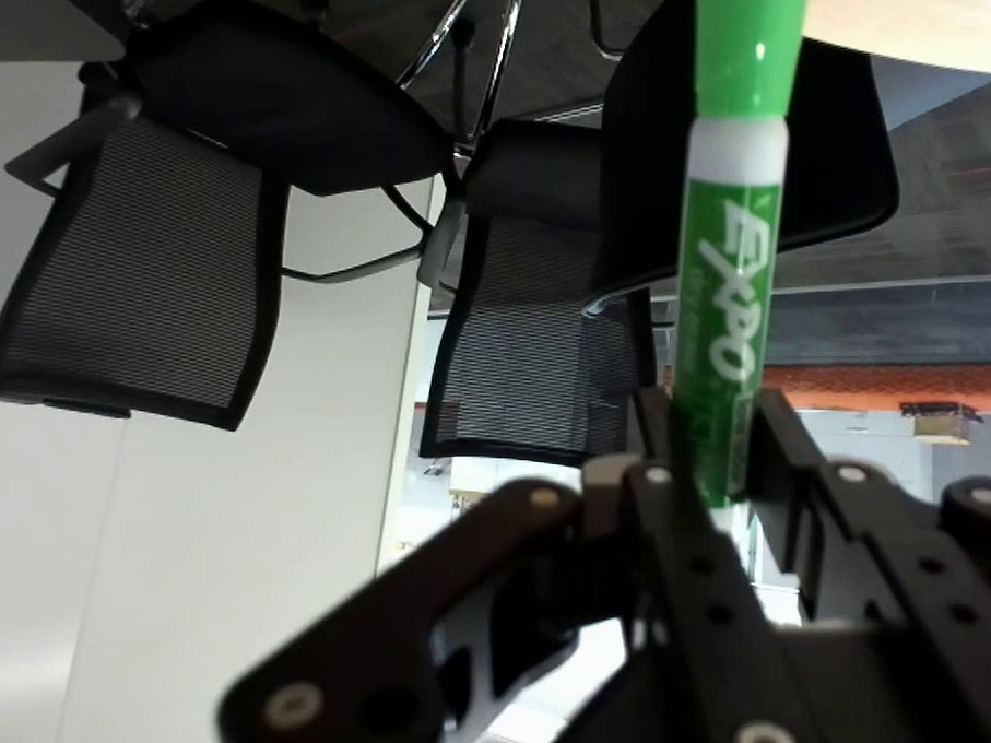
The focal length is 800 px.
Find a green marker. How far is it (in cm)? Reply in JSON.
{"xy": [733, 252], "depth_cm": 13.9}
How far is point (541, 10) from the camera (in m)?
1.807
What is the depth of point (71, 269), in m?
1.324
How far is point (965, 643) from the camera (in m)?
0.084
